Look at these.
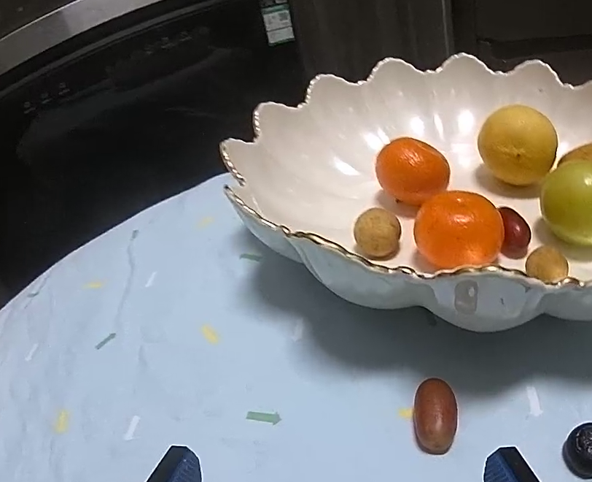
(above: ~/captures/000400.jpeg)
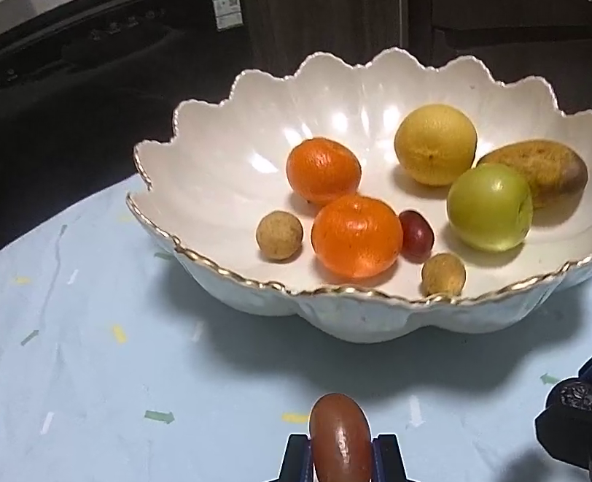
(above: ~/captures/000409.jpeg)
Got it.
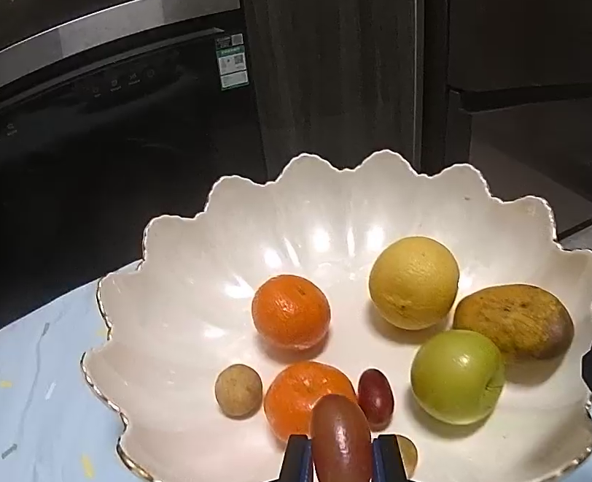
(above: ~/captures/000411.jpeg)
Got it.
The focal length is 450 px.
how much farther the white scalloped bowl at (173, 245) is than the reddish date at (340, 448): 19.0 centimetres
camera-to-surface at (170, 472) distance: 15.9 centimetres
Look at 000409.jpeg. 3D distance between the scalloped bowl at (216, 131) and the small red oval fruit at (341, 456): 25.7 centimetres
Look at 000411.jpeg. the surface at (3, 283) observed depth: 62.6 centimetres
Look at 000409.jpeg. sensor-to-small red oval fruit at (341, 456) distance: 10.6 centimetres
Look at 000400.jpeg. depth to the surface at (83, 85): 57.4 centimetres
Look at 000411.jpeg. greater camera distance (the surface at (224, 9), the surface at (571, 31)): the surface at (571, 31)
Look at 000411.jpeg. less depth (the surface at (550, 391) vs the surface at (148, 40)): the surface at (550, 391)
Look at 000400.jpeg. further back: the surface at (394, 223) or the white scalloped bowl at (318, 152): the white scalloped bowl at (318, 152)
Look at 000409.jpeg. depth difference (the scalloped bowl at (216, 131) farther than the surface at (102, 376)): 10.0 centimetres
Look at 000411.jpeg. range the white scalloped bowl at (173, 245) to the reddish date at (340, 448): 21.8 centimetres
